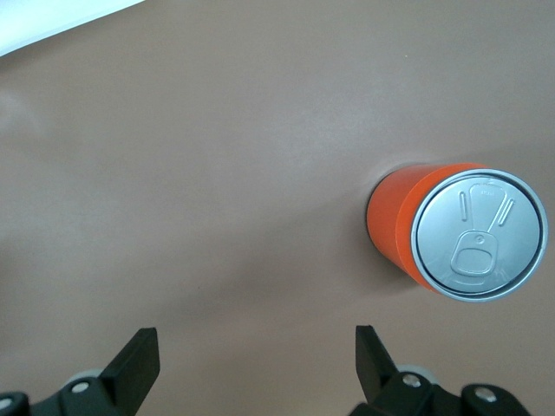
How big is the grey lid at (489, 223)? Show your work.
Physical size ≈ 16.1 cm
Opposite edges: (430, 283), (527, 186)
Size in pixels = √((527 - 430)² + (283 - 186)²) = 137 px
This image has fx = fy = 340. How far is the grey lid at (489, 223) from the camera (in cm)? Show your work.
Distance from the camera = focal length · physical size / size in pixels = 340 · 16.1 / 137 = 40.0 cm
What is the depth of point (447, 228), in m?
0.41
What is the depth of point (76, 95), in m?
0.60
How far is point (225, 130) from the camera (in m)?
0.60
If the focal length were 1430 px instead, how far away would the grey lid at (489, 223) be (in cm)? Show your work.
Distance from the camera = focal length · physical size / size in pixels = 1430 · 16.1 / 137 = 168.1 cm
